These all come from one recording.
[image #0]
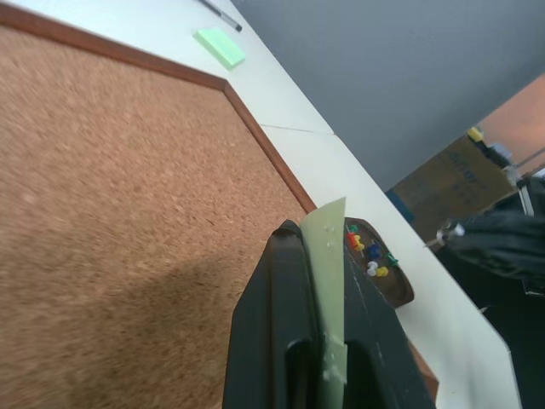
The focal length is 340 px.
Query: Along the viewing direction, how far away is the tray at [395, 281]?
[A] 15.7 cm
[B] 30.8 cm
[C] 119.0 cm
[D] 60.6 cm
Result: B
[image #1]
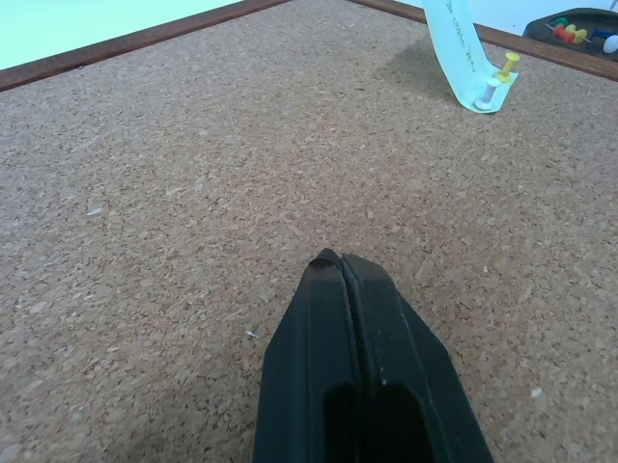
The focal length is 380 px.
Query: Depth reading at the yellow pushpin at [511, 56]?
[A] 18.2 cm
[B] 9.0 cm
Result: A
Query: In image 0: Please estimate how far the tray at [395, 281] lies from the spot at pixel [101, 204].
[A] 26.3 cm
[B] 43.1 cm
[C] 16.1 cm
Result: A
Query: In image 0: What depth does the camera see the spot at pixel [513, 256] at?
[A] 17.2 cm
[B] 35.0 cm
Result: A
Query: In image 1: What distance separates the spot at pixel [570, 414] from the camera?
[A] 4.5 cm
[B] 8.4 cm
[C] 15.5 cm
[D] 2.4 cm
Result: B
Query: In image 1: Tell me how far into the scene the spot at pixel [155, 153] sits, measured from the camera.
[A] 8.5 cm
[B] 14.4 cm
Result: B
